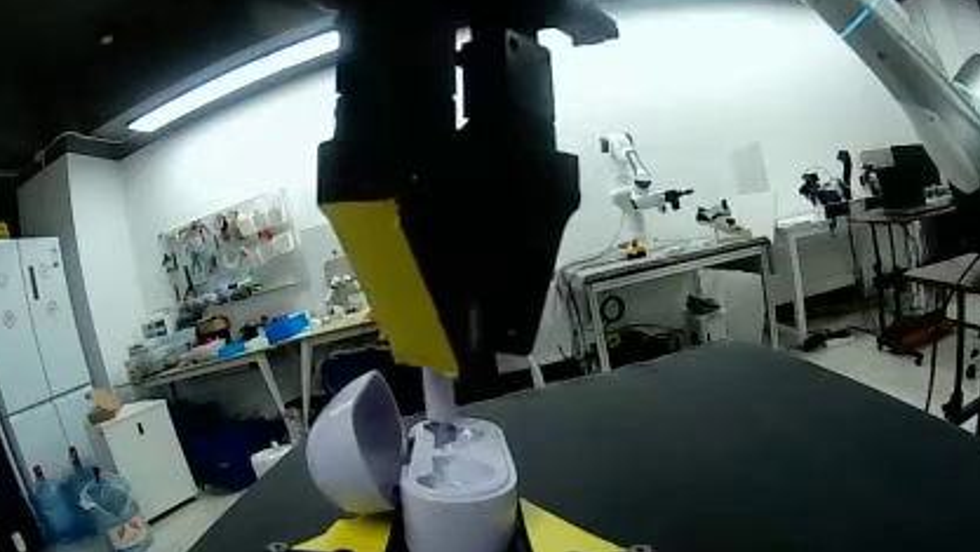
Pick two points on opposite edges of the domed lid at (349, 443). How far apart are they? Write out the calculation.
Real size ≈ 2.0 cm
Opposite edges: (306, 443), (403, 443)
Size in pixels = 403 − 306 = 97 px
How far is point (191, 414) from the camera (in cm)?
294.9
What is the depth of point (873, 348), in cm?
207.9
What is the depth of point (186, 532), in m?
2.04
